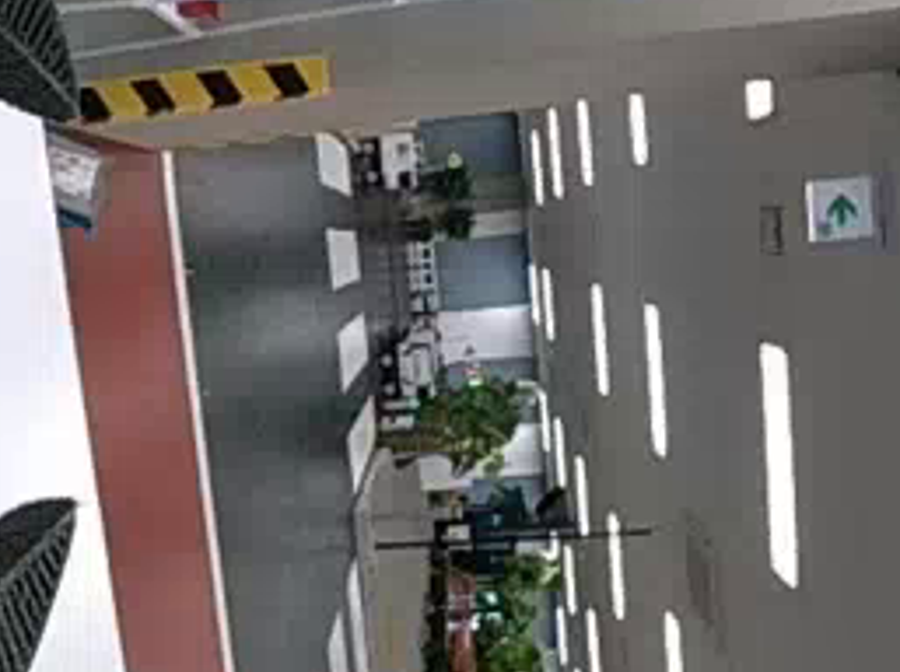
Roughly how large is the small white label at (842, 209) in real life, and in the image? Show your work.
Actual size ≈ 22.4 cm
Opposite edges: (811, 212), (873, 207)
Size in pixels = √((873 − 811)² + (212 − 207)²) = 62 px
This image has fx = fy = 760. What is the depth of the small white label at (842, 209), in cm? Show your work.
Depth = focal length × actual size / size in pixels = 760 × 22.4 / 62 = 274.6 cm
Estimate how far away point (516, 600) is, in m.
10.635
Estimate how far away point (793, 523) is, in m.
3.890
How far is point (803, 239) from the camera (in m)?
3.504
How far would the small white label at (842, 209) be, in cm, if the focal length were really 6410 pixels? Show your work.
Depth = focal length × actual size / size in pixels = 6410 × 22.4 / 62 = 2315.9 cm
